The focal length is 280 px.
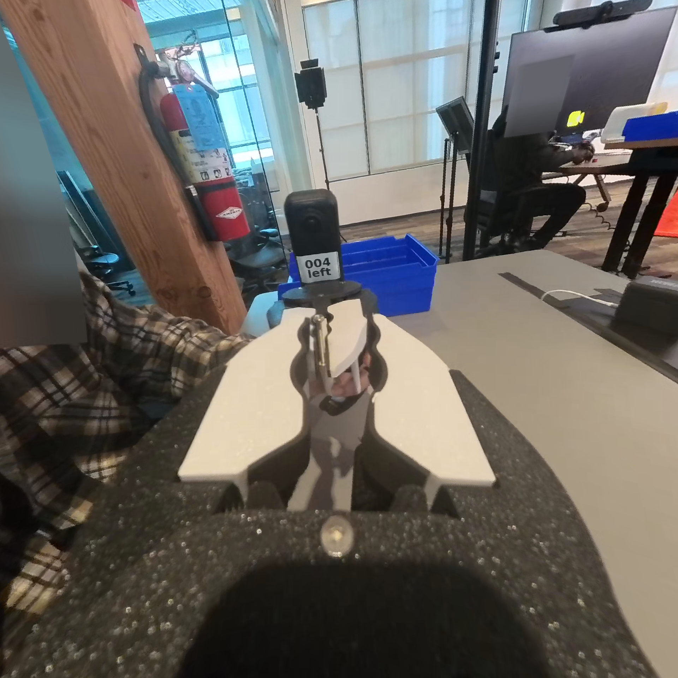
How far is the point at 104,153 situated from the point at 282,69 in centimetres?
439.5

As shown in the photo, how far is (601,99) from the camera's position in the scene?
3.233 metres

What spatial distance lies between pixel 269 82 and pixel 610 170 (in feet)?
12.740

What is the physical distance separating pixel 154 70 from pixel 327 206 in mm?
636

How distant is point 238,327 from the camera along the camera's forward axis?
2.883 feet

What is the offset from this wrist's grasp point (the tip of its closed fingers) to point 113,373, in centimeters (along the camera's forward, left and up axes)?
(24.4, 30.7, -5.7)

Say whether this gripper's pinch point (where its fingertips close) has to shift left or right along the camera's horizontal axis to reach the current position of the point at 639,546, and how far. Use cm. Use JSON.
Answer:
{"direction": "right", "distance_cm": 21.8}

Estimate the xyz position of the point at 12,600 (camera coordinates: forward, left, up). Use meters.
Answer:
(0.236, 0.271, -0.217)

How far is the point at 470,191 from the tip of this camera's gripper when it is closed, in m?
1.321

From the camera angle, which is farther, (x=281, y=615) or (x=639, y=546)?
(x=639, y=546)

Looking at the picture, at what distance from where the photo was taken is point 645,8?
110.11 inches

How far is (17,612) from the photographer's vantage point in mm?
236

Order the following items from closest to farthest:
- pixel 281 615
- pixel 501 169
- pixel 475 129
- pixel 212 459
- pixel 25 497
1. pixel 281 615
2. pixel 212 459
3. pixel 25 497
4. pixel 475 129
5. pixel 501 169

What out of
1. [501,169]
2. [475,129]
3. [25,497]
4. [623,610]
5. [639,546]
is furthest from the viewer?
[501,169]

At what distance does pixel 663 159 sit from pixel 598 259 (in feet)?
3.929

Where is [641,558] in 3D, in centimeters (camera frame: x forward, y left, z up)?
(20.1, -21.4, -15.5)

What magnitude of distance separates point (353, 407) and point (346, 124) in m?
5.150

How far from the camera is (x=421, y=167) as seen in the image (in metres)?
4.623

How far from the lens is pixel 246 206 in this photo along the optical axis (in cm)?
302.0

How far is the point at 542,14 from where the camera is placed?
12.102 ft

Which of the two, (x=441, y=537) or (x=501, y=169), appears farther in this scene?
(x=501, y=169)

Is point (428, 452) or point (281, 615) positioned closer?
point (281, 615)

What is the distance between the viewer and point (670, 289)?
0.376 m

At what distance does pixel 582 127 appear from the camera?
338.0cm

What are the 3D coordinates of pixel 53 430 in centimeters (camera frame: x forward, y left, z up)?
(28.0, 28.2, -9.0)

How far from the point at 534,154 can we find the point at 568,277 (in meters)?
1.917

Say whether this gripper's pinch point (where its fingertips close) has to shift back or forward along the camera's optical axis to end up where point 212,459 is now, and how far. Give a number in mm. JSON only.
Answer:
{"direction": "back", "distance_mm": 79}
